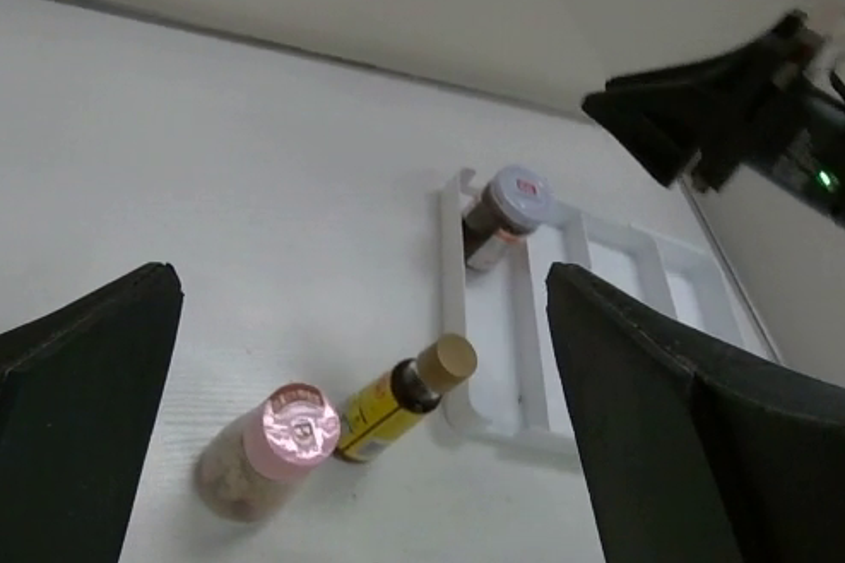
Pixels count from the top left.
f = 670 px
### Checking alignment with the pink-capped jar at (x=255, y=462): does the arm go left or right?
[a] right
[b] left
b

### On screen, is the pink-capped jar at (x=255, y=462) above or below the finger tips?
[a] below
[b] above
a

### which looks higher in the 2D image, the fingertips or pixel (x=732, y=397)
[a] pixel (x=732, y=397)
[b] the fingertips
b

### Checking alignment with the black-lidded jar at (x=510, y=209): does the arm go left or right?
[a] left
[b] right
b

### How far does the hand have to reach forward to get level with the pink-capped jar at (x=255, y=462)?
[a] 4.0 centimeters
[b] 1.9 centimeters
a

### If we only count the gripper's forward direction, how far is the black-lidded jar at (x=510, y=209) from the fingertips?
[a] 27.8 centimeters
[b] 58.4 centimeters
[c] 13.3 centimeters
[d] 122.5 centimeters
a

